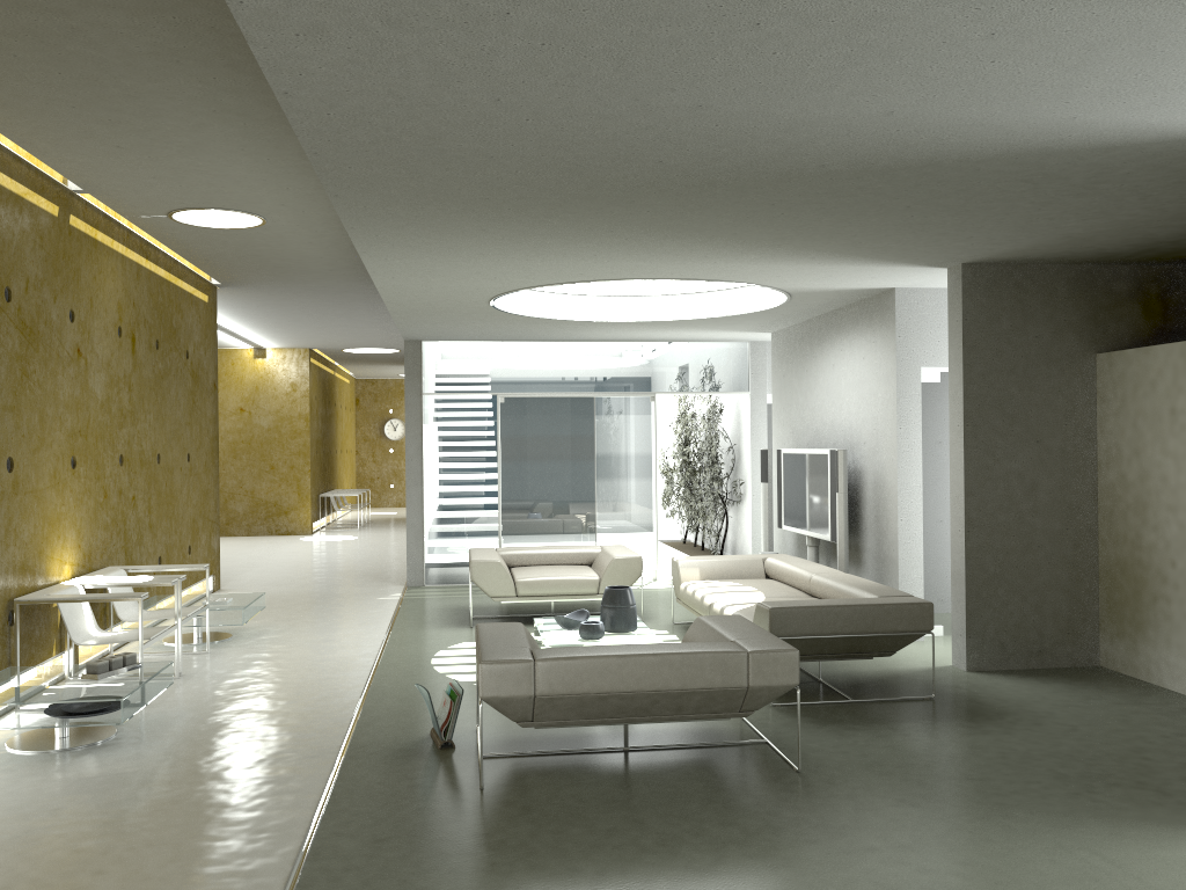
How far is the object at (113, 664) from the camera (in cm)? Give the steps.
Opposite edges: (81, 676), (138, 661)
Physical span ≈ 32.2 cm
Span in pixels = sqrt((138 - 81)^2 + (676 - 661)^2) = 59 px
Focal length ≈ 1030 px
Depth = focal length * physical span / span in pixels = 1030 * 32.2 / 59 = 562.1 cm
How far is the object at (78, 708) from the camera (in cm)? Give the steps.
Opposite edges: (43, 711), (121, 706)
Physical span ≈ 40.2 cm
Span in pixels = sqrt((121 - 43)^2 + (711 - 706)^2) = 78 px
Depth = focal length * physical span / span in pixels = 1030 * 40.2 / 78 = 530.8 cm
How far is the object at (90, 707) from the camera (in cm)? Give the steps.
Opposite edges: (64, 709), (118, 708)
Physical span ≈ 27.9 cm
Span in pixels = sqrt((118 - 64)^2 + (709 - 708)^2) = 54 px
Depth = focal length * physical span / span in pixels = 1030 * 27.9 / 54 = 532.2 cm
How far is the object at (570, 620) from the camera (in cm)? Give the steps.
Opposite edges: (556, 622), (589, 613)
Physical span ≈ 24.6 cm
Span in pixels = sqrt((589 - 556)^2 + (622 - 613)^2) = 34 px
Depth = focal length * physical span / span in pixels = 1030 * 24.6 / 34 = 745.2 cm
